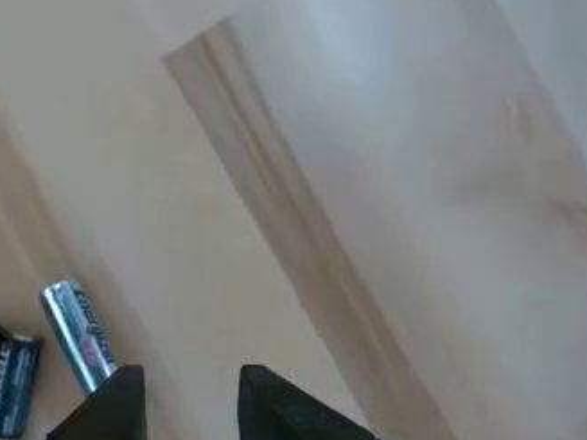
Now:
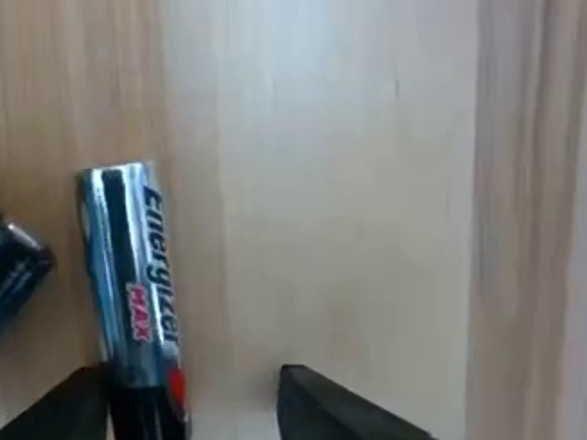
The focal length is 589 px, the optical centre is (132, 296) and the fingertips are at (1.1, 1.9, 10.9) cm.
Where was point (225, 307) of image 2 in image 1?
[147, 333]
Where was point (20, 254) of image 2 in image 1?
[22, 346]
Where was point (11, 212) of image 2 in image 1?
[13, 328]
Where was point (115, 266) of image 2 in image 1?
[71, 334]
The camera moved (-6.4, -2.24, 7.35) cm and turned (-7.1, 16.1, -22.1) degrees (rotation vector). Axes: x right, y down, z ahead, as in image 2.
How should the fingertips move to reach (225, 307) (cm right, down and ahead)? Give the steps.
Same point in image 1: (147, 333)
Lens distortion: small
Without the rotation = (147, 333) rotated by (7.1, -16.1, 22.1) degrees = (-19, 232)
Shift in x = -19 − 225 = -244 px
Pixels from centre = -19 − 132 = -151 px
Depth = (focal length × move right − pixels from centre × move ahead) ÷ shift = (589 × (-6.4) − (-151) × 7.35) ÷ (-244) = (-3769.6 − (-1109.85)) ÷ (-244) = -2659.75 ÷ (-244) = 10.9 cm
Right of the camera = (x − centre x) × depth ÷ focal length = (225 − 132) × 10.9 ÷ 589 = 1.7 cm
Down from the camera = (y − centre y) × depth ÷ focal length = (307 − 296) × 10.9 ÷ 589 = 0.2 cm
Offset = (right, down, depth) − fingertips = (1.7, 0.2, 10.9) − (1.1, 1.9, 10.9) = (0.6, -1.7, 0.0) cm
Would the fingertips close on that exact spot? maybe
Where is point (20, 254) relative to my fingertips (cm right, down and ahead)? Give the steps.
Same point in image 1: (22, 346)
Lens distortion: small
Without the rotation = (22, 346) rotated by (7.1, -16.1, 22.1) degrees = (-158, 192)
Shift in x = -158 − 20 = -178 px
Pixels from centre = -158 − 132 = -290 px
Depth = (focal length × move right − pixels from centre × move ahead) ÷ shift = (589 × (-6.4) − (-290) × 7.35) ÷ (-178) = (-3769.6 − (-2131.5)) ÷ (-178) = -1638.1 ÷ (-178) = 9.2 cm
Right of the camera = (x − centre x) × depth ÷ focal length = (20 − 132) × 9.2 ÷ 589 = -1.7 cm
Down from the camera = (y − centre y) × depth ÷ focal length = (254 − 296) × 9.2 ÷ 589 = -0.7 cm
Offset = (right, down, depth) − fingertips = (-1.7, -0.7, 9.2) − (1.1, 1.9, 10.9) = (-2.8, -2.6, -1.7) cm
Would the fingertips close on that exact spot? no
